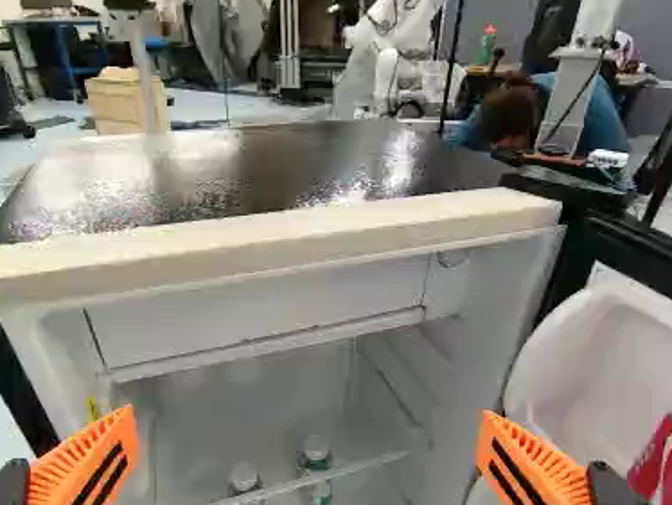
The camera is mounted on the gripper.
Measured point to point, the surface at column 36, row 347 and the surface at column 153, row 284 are 88 millimetres apart.
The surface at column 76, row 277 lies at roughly 252 millimetres from the camera.
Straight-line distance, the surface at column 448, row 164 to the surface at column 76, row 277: 360 millimetres.
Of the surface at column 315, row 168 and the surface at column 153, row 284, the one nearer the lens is the surface at column 153, row 284.
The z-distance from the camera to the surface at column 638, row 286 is 316 millimetres.
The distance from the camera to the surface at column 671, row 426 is 253 millimetres.
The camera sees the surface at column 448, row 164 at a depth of 468 millimetres.
